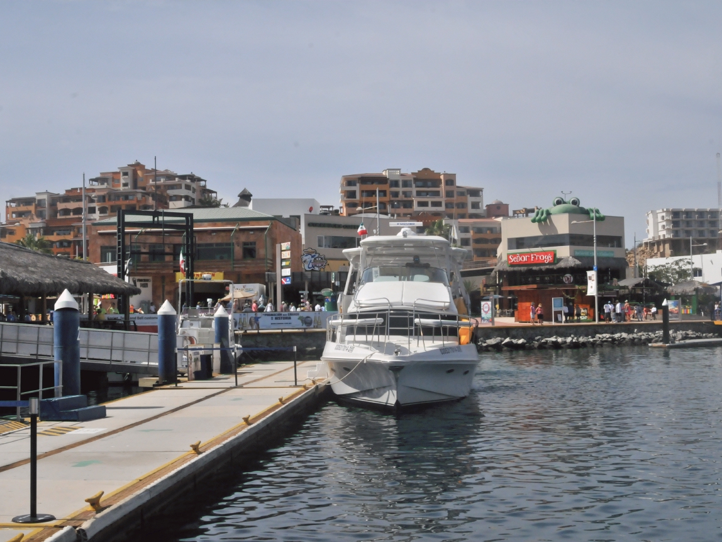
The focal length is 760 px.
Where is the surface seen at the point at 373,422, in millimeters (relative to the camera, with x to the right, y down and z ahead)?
(350, 4117, 20788)

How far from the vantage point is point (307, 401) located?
22778 millimetres

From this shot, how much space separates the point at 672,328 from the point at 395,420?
1706 inches

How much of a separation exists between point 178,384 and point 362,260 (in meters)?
7.76

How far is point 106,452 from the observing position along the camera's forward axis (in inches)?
523

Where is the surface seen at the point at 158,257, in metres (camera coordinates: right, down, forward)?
(-19.00, -1.23, 71.13)

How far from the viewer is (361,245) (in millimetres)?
27018

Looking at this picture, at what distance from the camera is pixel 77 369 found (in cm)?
1839

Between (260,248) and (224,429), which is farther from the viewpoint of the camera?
(260,248)

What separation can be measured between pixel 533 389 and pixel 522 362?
13.3 meters

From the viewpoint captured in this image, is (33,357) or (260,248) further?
(260,248)

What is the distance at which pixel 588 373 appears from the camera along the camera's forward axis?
3401 centimetres

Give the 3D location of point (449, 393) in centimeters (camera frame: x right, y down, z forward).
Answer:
(270, 375, 2333)

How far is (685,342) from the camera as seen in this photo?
170 feet

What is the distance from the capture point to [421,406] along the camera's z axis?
22.6 meters

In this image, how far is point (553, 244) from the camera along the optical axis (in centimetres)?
7908

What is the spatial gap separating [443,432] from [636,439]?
4459 mm

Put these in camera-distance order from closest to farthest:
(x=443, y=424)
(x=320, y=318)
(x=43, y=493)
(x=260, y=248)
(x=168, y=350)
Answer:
1. (x=43, y=493)
2. (x=443, y=424)
3. (x=168, y=350)
4. (x=320, y=318)
5. (x=260, y=248)

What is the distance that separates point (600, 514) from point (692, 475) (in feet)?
11.1

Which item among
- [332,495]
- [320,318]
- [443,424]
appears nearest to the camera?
[332,495]

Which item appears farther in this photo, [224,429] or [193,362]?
[193,362]

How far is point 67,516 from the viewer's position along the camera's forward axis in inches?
356

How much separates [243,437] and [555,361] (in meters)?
29.4
